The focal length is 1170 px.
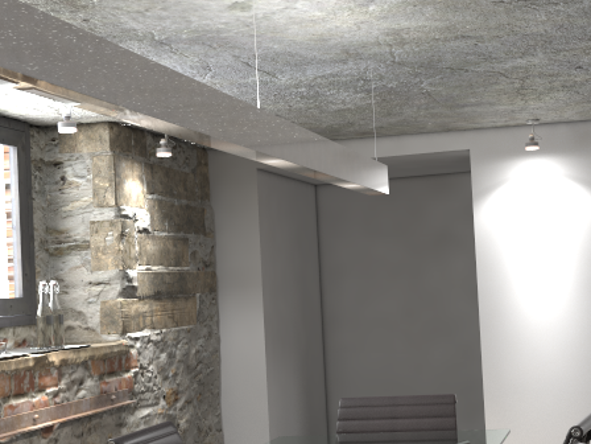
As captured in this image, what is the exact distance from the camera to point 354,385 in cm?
825

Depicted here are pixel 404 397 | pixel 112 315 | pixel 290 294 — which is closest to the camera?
pixel 404 397

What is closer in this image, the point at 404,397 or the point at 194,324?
the point at 404,397

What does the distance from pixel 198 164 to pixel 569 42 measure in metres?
3.07

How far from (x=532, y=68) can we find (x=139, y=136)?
87.5 inches

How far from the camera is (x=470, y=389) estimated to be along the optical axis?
26.3ft

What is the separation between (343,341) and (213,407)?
62.7 inches

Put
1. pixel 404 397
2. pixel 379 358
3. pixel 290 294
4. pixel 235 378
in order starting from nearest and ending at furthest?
1. pixel 404 397
2. pixel 235 378
3. pixel 290 294
4. pixel 379 358

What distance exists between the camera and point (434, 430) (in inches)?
178

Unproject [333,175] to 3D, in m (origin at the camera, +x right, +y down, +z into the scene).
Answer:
(0.12, -0.15, 3.68)

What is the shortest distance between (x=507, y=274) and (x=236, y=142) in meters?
4.12

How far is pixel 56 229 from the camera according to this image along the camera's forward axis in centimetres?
591

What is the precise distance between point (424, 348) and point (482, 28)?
14.4 ft

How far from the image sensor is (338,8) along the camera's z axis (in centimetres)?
369

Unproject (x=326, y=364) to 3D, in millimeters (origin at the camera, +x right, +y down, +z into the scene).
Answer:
(223, 1006, 8311)

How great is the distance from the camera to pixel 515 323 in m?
6.61

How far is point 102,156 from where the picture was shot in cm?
584

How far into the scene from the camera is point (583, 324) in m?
6.51

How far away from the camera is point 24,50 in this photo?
6.01ft

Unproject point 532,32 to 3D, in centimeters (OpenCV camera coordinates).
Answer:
(85, -68, 413)

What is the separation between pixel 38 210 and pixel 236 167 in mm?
1572

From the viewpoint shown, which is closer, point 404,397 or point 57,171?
point 404,397
